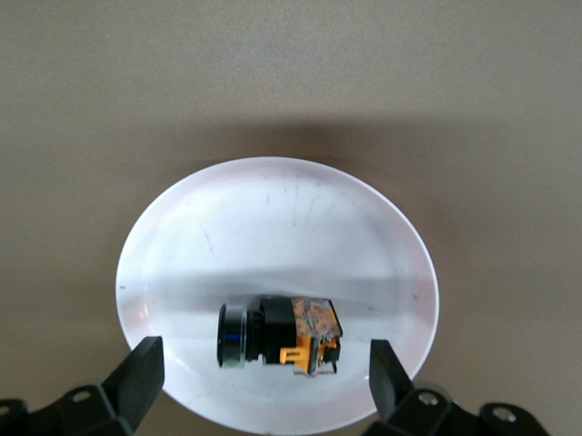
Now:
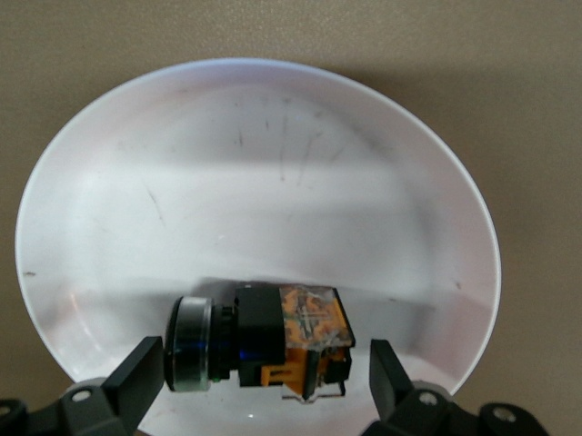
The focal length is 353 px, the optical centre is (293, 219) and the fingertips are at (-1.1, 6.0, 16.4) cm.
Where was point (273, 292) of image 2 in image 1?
[287, 302]
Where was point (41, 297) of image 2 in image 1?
[127, 302]
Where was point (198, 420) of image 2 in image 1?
[229, 398]
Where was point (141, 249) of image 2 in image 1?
[195, 271]
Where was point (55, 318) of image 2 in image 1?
[133, 317]
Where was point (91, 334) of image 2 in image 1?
[155, 330]
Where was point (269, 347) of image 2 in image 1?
[286, 337]
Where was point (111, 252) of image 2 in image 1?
[174, 272]
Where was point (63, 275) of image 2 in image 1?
[141, 288]
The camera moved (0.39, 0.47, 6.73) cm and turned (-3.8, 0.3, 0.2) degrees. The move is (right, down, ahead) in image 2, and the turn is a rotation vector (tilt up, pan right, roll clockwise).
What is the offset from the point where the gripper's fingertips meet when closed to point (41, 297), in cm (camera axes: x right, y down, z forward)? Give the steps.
In image 1: (127, 302)
Lens distortion: small
Corrected for the turn = (127, 302) rotated by (3.8, -0.3, -0.2) degrees = (127, 278)
Shift in x = 127 - 41 = 86 px
Pixels from centre = 127 - 293 = -166 px
Depth = (focal length * move right - pixels from centre * move ahead) / shift = (353 * 0.39 - (-166) * 6.73) / 86 = (137.67 - (-1117.18)) / 86 = 1254.85 / 86 = 14.6 cm
Right of the camera = (x - centre x) * depth / focal length = (41 - 293) * 14.6 / 353 = -10.4 cm
Down from the camera = (y - centre y) * depth / focal length = (297 - 219) * 14.6 / 353 = 3.2 cm
From the fingertips = (right, down, depth) - fingertips = (-10.4, 3.2, 14.6) - (-1.1, 6.0, 16.4) = (-9.3, -2.8, -1.8) cm
Between the fingers? no
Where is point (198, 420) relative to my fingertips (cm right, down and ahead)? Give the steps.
In image 1: (229, 398)
Lens distortion: small
Corrected for the turn = (229, 398) rotated by (3.8, -0.3, -0.2) degrees = (230, 370)
Shift in y = 370 - 420 = -50 px
Pixels from centre = 370 - 219 = 151 px
Depth = (focal length * move down - pixels from centre * move ahead) / shift = (353 * 0.47 - 151 * 6.73) / (-50) = (165.91 - 1016.23) / (-50) = -850.32 / (-50) = 17.0 cm
Right of the camera = (x - centre x) * depth / focal length = (198 - 293) * 17.0 / 353 = -4.6 cm
Down from the camera = (y - centre y) * depth / focal length = (420 - 219) * 17.0 / 353 = 9.7 cm
From the fingertips = (right, down, depth) - fingertips = (-4.6, 9.7, 17.0) - (-1.1, 6.0, 16.4) = (-3.5, 3.7, 0.6) cm
Between the fingers? no
